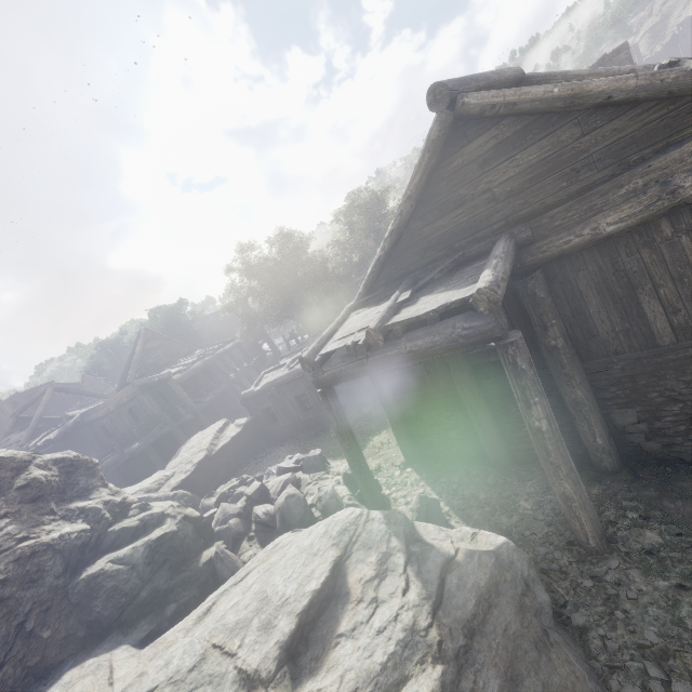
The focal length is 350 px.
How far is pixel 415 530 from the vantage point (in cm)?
604

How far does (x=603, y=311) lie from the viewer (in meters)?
6.20

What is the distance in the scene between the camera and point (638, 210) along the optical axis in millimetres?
5305

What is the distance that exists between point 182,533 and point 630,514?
9.37 metres

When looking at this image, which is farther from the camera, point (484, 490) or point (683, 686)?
point (484, 490)

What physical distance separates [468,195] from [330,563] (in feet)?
23.1

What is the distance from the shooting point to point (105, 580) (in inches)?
268

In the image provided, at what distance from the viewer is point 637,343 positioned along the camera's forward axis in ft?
19.9

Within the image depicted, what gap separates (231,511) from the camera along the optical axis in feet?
32.1

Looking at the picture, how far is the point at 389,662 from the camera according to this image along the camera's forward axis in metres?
4.36

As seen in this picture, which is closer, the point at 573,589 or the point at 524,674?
the point at 524,674

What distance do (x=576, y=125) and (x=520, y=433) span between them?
6056 millimetres

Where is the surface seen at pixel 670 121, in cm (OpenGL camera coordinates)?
(458, 316, -488)

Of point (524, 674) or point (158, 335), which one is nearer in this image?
point (524, 674)

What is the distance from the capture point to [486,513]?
738 cm

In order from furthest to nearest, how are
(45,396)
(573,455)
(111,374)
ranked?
(111,374) > (45,396) > (573,455)

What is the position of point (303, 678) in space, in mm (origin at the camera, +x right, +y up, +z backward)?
(-557, -4335, -4512)

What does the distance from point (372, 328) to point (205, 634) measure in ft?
18.7

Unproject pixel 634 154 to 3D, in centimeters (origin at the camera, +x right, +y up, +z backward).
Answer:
(436, 291, -524)

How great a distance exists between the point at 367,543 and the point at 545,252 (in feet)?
19.8

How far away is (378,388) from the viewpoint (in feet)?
32.2

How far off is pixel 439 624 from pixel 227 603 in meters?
3.62

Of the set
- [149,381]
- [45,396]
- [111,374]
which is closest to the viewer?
[149,381]
